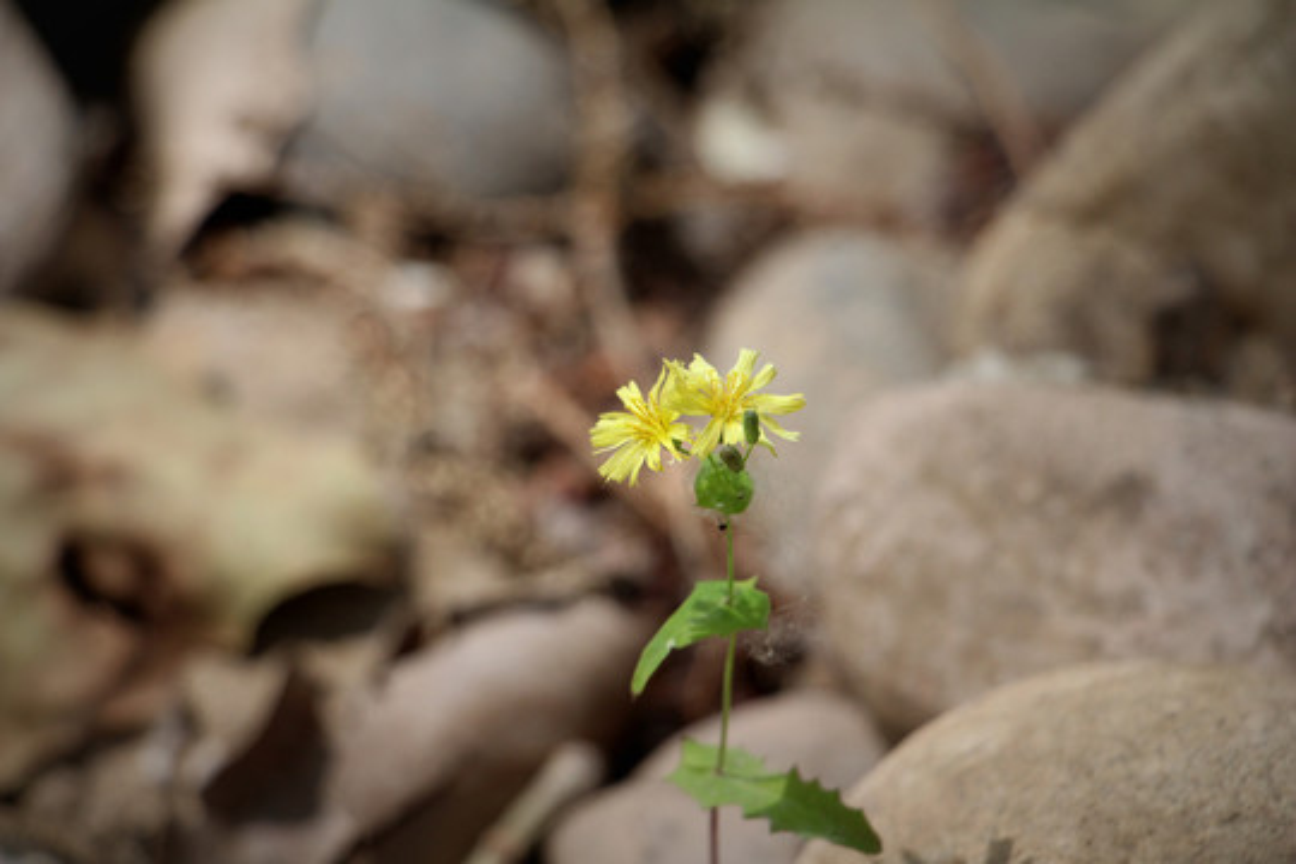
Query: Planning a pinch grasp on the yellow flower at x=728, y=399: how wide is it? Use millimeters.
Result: 17
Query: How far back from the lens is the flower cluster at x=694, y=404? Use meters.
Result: 0.197
